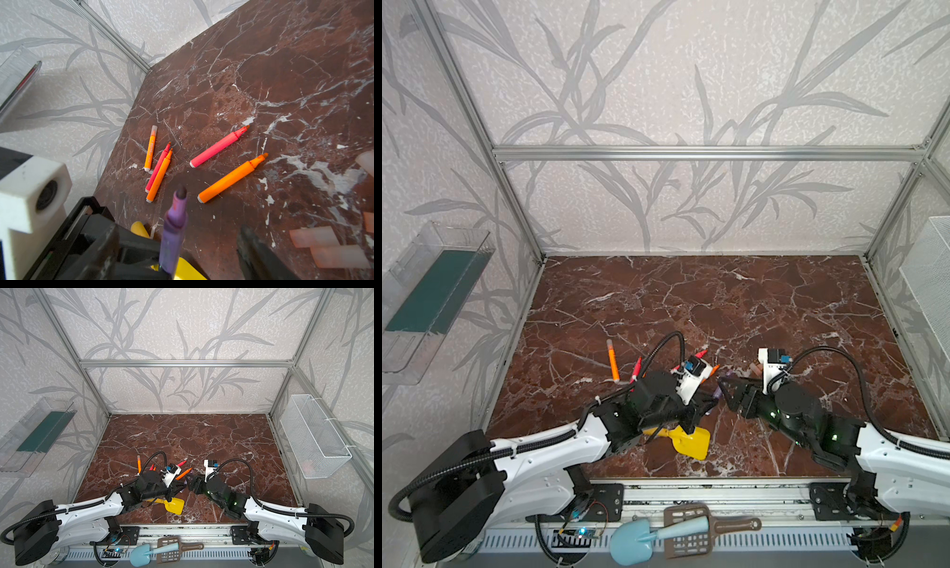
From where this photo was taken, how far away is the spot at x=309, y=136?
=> roughly 214 mm
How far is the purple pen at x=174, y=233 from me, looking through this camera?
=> roughly 98 mm
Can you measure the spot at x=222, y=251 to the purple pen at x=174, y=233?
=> roughly 157 mm
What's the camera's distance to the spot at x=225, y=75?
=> roughly 372 mm
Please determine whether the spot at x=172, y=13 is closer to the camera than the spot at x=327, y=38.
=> no
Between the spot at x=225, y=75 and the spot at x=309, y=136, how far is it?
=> roughly 219 mm
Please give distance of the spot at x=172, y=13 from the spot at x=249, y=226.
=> roughly 650 mm
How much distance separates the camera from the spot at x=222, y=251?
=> roughly 216 mm
